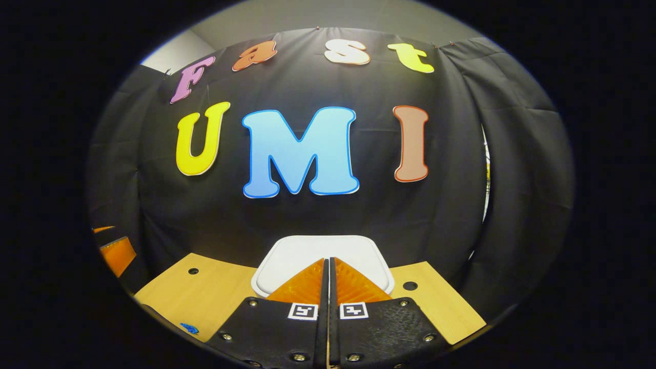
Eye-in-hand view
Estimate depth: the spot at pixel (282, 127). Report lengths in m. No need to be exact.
0.45

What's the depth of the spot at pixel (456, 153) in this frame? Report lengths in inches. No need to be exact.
19

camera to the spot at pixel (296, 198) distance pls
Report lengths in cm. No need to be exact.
49

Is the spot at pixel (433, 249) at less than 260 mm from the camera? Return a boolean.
false

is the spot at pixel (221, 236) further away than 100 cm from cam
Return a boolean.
false

